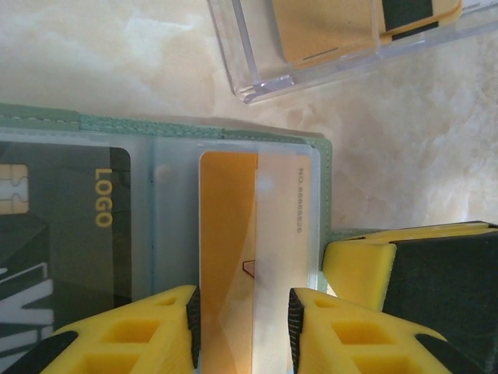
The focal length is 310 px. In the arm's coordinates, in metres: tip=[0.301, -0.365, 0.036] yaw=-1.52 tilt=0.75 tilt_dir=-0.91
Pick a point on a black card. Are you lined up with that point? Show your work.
Black card: at (70, 226)
Spot straight below the gripper: (238, 297)
Offset right in the picture ≈ -0.045 m
Offset up in the picture ≈ 0.025 m
Picture right, in the arm's axes = (cos(yaw), sin(yaw)) = (cos(-1.52), sin(-1.52)) = (0.051, -0.999)
Picture up, in the arm's axes = (-sin(yaw), cos(yaw)) = (0.999, 0.051)
Move = offset right × picture right + offset up × picture up = -0.045 × (0.051, -0.999) + 0.025 × (0.999, 0.051) = (0.023, 0.046) m
Target = tip + move = (0.301, -0.365) + (0.023, 0.046) = (0.324, -0.319) m
Distance to move = √(0.023² + 0.046²) = 0.051 m
Lined up (within 0.02 m)? 0.051 ≥ 0.02, so no
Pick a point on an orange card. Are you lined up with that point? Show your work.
Orange card: at (226, 226)
Spot straight below the gripper: (238, 297)
Offset right in the picture ≈ -0.005 m
Offset up in the picture ≈ 0.023 m
Picture right, in the arm's axes = (cos(yaw), sin(yaw)) = (cos(-1.52), sin(-1.52)) = (0.051, -0.999)
Picture up, in the arm's axes = (-sin(yaw), cos(yaw)) = (0.999, 0.051)
Move = offset right × picture right + offset up × picture up = -0.005 × (0.051, -0.999) + 0.023 × (0.999, 0.051) = (0.023, 0.006) m
Target = tip + move = (0.301, -0.365) + (0.023, 0.006) = (0.324, -0.359) m
Distance to move = √(0.023² + 0.006²) = 0.024 m
Lined up (within 0.02 m)? 0.024 ≥ 0.02, so no
